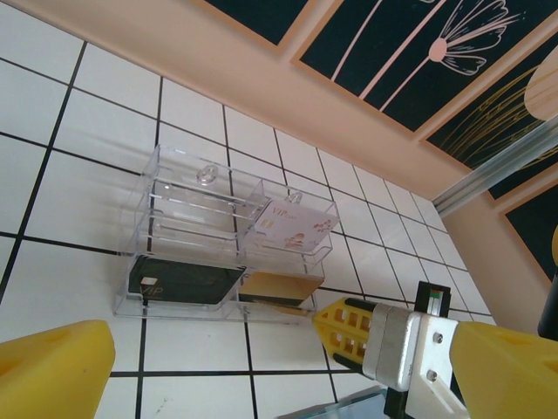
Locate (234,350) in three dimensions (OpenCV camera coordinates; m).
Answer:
(-0.039, 0.128, 0.317)

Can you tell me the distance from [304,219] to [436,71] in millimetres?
435

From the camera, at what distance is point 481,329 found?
83 mm

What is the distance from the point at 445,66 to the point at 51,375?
681mm

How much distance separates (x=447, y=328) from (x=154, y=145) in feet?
1.158

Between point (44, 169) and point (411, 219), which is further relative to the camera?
point (411, 219)

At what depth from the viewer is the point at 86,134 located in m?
0.356

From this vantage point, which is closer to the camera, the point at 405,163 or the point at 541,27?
the point at 541,27

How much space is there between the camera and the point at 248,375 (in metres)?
0.311

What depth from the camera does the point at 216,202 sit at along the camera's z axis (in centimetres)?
41.3

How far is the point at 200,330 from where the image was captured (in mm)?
309

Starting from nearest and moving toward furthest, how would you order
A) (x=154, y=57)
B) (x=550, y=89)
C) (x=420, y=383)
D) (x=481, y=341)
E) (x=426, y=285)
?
(x=481, y=341) < (x=420, y=383) < (x=426, y=285) < (x=154, y=57) < (x=550, y=89)

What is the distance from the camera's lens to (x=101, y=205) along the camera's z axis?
32.0cm

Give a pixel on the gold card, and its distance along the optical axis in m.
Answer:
[279,286], 0.342 m

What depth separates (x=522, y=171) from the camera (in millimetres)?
787

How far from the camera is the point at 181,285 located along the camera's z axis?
29.1 cm

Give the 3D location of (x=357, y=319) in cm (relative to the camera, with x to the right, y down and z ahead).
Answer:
(6.0, 8.1, 26.1)

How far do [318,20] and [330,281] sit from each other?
14.54 inches
